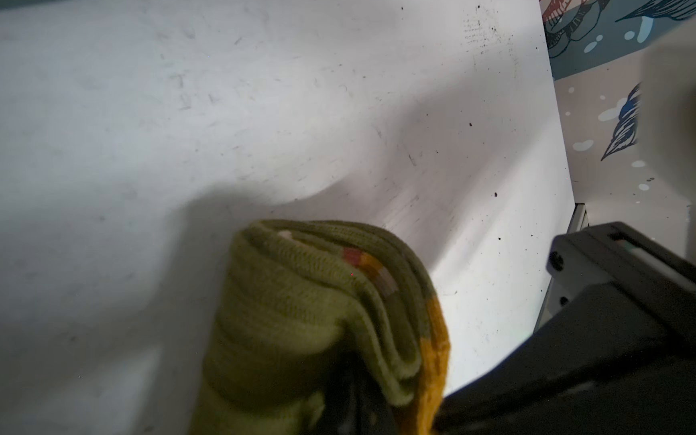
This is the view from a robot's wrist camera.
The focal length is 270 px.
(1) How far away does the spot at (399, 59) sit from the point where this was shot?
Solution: 6.0 inches.
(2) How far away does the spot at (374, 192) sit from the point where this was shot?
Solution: 5.3 inches.
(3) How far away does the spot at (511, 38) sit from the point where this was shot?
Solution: 11.3 inches.
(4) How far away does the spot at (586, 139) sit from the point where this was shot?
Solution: 17.4 inches.
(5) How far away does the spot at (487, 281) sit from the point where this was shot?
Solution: 8.8 inches.
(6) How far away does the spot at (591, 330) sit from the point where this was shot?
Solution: 3.0 inches.
